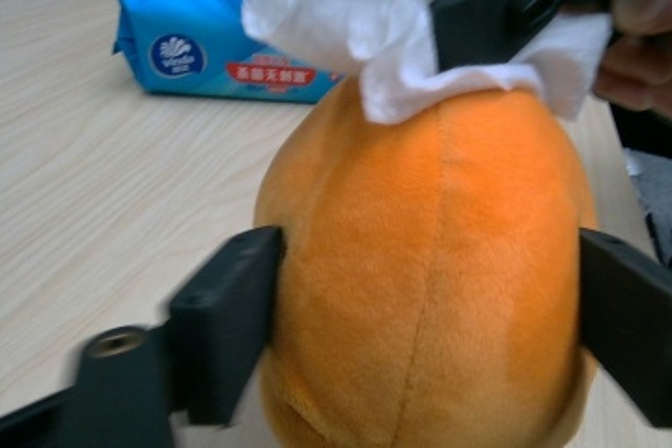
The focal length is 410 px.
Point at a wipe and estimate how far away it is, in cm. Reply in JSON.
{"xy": [363, 38], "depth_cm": 8.5}
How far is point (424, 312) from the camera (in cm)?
6.6
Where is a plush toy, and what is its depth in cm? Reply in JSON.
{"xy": [430, 208], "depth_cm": 7.0}
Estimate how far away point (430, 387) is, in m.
0.065
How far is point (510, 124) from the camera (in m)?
0.079
